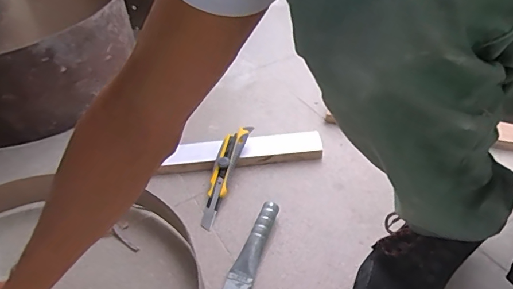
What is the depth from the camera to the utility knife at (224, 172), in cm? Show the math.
Edges: (243, 126), (201, 227)
Real size across the line of sight ~ 17.9 cm
Size in pixels = sqrt((243 - 201)**2 + (227 - 126)**2) = 109 px
Focal length ~ 410 px
Distance from the camera = focal length * real size / size in pixels = 410 * 17.9 / 109 = 67.3 cm
